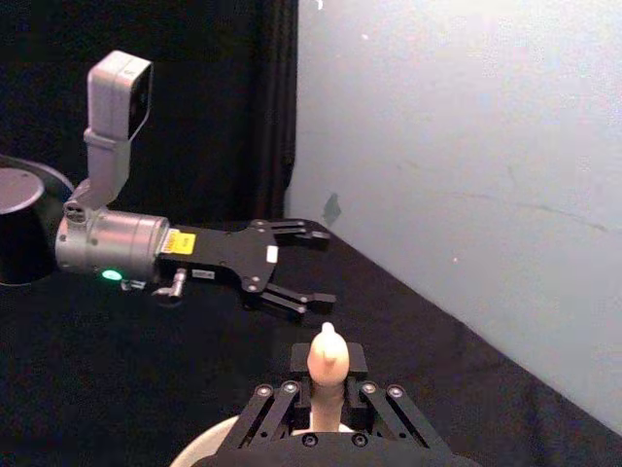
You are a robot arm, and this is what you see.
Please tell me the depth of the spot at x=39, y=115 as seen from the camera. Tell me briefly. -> The depth of the spot at x=39, y=115 is 29.5 inches.
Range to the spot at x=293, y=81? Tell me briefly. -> The spot at x=293, y=81 is at a depth of 35.3 inches.
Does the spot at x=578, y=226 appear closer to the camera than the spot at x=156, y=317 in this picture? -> Yes
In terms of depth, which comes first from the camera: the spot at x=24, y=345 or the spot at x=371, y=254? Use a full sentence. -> Between the spot at x=371, y=254 and the spot at x=24, y=345, the nearer to the camera turns out to be the spot at x=24, y=345.
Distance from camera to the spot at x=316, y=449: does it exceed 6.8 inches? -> No
